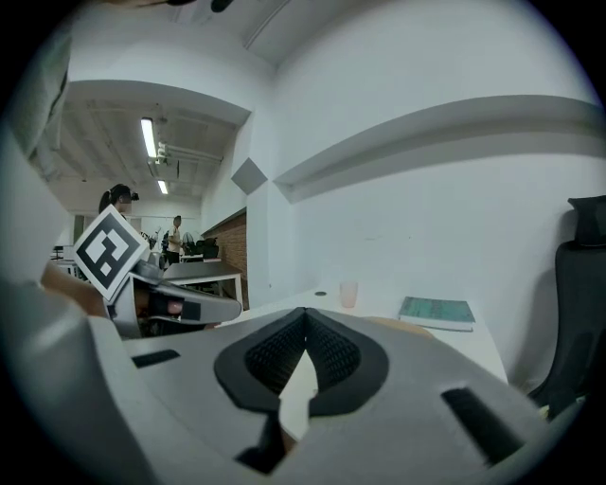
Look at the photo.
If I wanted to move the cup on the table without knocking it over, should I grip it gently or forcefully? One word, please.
Gently

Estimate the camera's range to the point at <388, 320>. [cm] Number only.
27.9

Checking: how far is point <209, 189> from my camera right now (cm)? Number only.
364.5

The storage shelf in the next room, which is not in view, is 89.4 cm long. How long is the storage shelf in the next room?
89.4 cm long

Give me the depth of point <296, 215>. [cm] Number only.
100.8

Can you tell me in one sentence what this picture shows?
A wide-angle view from a gripper shows a white table with a pinkish cup and a green-covered book against a white wall, with people and desks in an office-like room to the left.

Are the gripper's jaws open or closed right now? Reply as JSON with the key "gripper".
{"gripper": "closed"}

